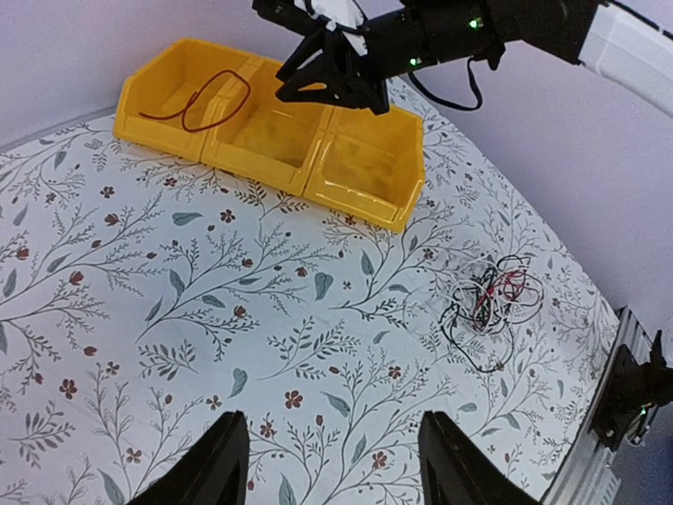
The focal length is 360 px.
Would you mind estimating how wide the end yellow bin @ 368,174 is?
Best guess: 11.9 centimeters.

